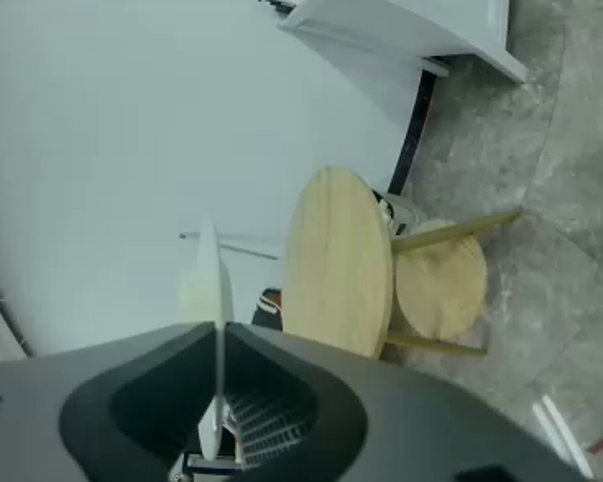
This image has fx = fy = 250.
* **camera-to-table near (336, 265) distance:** 55.9 cm.
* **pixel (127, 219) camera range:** 101.4 cm.
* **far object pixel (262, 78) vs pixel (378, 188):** Pixel (378, 188).
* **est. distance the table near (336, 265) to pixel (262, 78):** 77.9 cm.
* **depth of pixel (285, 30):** 76.9 cm.
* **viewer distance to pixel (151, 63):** 68.3 cm.
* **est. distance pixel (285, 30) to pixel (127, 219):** 112.4 cm.
